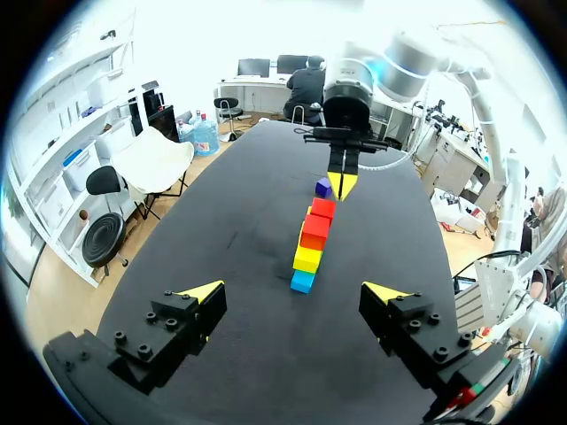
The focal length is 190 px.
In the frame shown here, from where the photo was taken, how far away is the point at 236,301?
0.854ft

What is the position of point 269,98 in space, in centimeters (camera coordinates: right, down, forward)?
(-39.7, -209.3, 282.5)

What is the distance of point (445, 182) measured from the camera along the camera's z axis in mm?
1513

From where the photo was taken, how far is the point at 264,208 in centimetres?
39.9

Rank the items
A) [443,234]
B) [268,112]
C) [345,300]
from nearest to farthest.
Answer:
[345,300] → [443,234] → [268,112]

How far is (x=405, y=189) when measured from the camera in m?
0.505

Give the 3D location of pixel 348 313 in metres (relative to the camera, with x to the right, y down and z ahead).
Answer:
(0.090, 0.156, 0.260)

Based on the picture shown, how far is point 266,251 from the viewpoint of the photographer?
12.92 inches

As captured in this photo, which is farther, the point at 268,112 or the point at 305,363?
the point at 268,112

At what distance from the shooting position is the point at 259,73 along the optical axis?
242.6 centimetres

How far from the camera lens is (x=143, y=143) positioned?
976mm

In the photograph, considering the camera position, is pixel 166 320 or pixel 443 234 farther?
pixel 443 234

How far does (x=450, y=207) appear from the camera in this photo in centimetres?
141.1

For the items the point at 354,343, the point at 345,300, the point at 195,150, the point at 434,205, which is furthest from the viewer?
the point at 195,150

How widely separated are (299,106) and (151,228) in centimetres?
178.7

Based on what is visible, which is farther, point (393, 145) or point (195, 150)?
point (393, 145)

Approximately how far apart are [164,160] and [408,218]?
56.73 inches

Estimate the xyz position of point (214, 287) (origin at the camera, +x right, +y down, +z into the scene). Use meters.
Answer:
(-0.043, 0.040, 0.093)

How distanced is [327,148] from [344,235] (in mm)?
380

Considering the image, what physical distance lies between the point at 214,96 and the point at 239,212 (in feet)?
9.265

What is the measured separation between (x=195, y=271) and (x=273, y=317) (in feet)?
0.506

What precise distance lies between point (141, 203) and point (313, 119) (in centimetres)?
189.3

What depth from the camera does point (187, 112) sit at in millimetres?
1808
